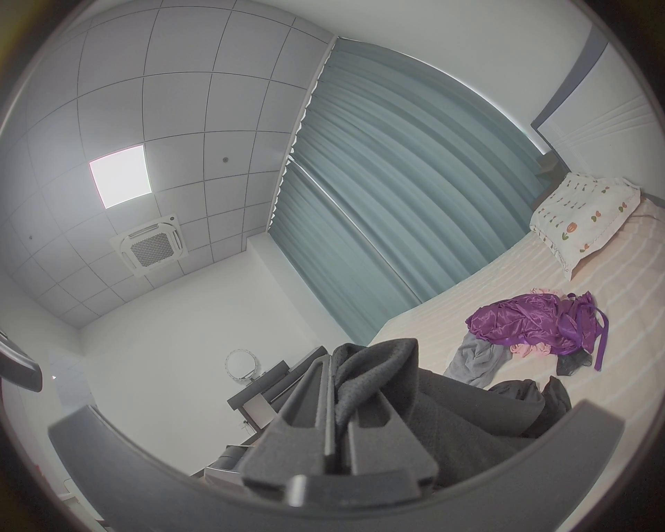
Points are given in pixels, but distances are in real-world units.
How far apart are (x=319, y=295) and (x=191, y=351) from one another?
2.330m

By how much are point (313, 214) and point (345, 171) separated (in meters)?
0.787

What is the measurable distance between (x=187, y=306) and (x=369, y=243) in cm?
305.7

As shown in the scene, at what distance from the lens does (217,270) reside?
119.17 inches

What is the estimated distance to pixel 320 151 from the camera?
1928mm

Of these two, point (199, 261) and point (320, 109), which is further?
point (199, 261)

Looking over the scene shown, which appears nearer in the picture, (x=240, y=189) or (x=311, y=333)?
(x=240, y=189)

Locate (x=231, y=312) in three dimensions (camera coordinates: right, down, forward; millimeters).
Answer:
(-1718, 785, 2762)

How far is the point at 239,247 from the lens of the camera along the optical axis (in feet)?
10.739

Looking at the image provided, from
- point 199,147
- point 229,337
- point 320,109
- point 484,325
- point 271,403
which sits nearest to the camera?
point 484,325

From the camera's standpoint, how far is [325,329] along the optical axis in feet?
9.618

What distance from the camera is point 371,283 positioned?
2202mm

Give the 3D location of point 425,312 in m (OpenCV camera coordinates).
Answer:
(0.706, 0.344, 1.237)

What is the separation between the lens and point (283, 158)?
7.561 ft

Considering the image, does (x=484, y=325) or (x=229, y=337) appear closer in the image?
(x=484, y=325)

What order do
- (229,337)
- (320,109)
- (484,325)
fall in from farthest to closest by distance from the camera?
(229,337)
(320,109)
(484,325)

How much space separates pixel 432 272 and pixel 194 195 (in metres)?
2.836

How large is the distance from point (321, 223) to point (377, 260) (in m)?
0.915

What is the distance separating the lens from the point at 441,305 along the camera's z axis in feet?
3.669

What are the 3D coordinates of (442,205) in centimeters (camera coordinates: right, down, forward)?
(93.5, -51.5, 133.0)

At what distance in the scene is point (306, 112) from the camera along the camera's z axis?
1799mm

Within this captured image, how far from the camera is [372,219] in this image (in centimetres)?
184.6

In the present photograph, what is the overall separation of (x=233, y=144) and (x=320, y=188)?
117.3 centimetres
